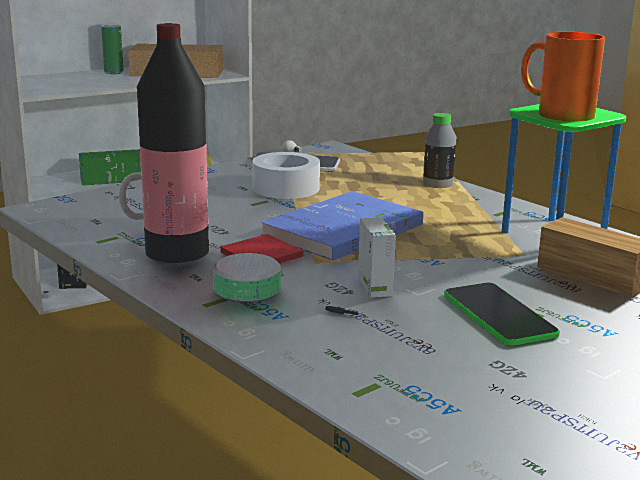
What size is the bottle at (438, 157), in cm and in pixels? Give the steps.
True size ≈ 12.6 cm
Edges: (437, 187), (442, 113)
Size in the image = √((442 − 437)² + (187 − 113)²) = 74 px
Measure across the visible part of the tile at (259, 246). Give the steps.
True size ≈ 10.2 cm
Edges: (233, 243), (302, 252)
Size in the image = √((302 − 233)² + (252 − 243)²) = 70 px
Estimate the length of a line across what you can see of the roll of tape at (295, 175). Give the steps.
True size ≈ 10.9 cm
Edges: (253, 175), (319, 175)
Size in the image = 319 − 253 = 66 px
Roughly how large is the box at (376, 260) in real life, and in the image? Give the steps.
True size ≈ 10.3 cm
Edges: (375, 297), (378, 217)
Size in the image = √((378 − 375)² + (297 − 217)²) = 80 px
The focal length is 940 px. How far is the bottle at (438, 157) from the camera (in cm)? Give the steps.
Depth = focal length × true size / size in the image = 940 × 12.6 / 74 = 160.1 cm
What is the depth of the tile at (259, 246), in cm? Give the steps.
Depth = focal length × true size / size in the image = 940 × 10.2 / 70 = 137.0 cm
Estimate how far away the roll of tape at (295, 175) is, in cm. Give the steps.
Depth = focal length × true size / size in the image = 940 × 10.9 / 66 = 155.2 cm
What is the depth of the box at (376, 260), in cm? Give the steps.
Depth = focal length × true size / size in the image = 940 × 10.3 / 80 = 121.0 cm
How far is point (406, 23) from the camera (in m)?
4.175
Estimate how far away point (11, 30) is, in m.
2.240
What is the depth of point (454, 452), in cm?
85.7
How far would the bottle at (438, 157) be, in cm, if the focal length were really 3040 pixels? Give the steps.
Depth = focal length × true size / size in the image = 3040 × 12.6 / 74 = 517.6 cm
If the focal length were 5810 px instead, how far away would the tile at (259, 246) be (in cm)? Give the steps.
Depth = focal length × true size / size in the image = 5810 × 10.2 / 70 = 846.6 cm
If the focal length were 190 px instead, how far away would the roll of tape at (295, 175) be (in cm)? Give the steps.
Depth = focal length × true size / size in the image = 190 × 10.9 / 66 = 31.4 cm
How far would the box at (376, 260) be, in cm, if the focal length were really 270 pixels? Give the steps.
Depth = focal length × true size / size in the image = 270 × 10.3 / 80 = 34.8 cm
